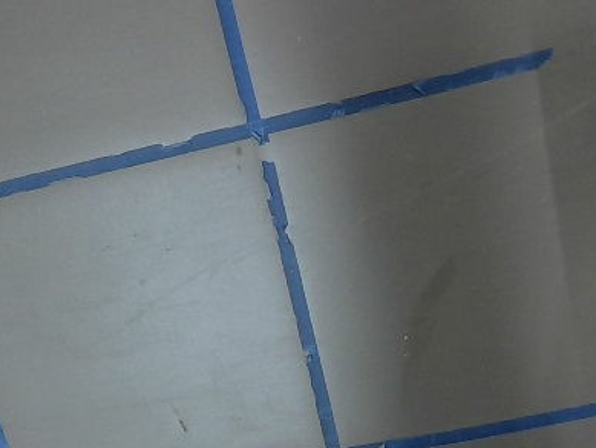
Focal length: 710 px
So how far is the point at (305,65) from the point at (316,321)? I need it in inches.
Answer: Approx. 6.7 inches
What's the depth to the point at (572,39)? I need it in inches.
Answer: Approx. 17.4 inches
Would you say the point at (305,65) lies more than 9 inches from where the camera is? (Y/N)
Answer: Y
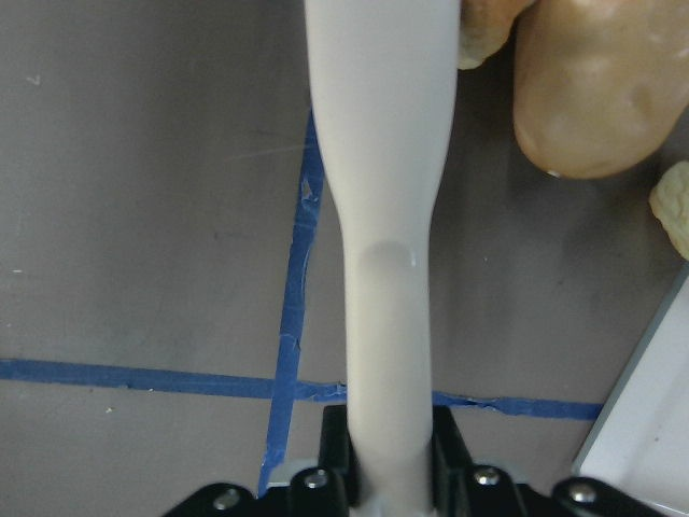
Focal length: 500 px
So how far is the point at (300,133) from the point at (61,211)? I need it in inches.
Answer: Approx. 4.0 inches
What's the depth to the point at (578,375)? I need it in inches.
Answer: Approx. 9.9 inches
Would you say the point at (48,119) lies more than 4.6 inches from where the camera is? (Y/N)
Answer: Y
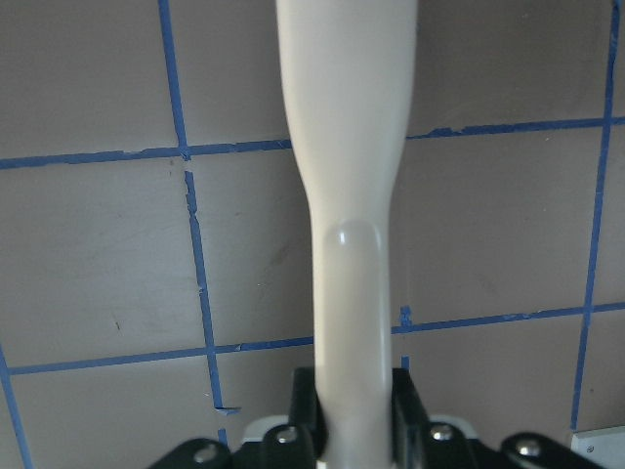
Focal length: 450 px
So how far is the point at (315,414) from the point at (450,45)? I need it in inches.
Answer: Approx. 18.4 inches
What's the depth to the point at (310,331)? I need it in inches.
Answer: Approx. 22.0 inches
Would you say the point at (315,414) lies more than 3 inches from where the camera is? (Y/N)
Answer: Y
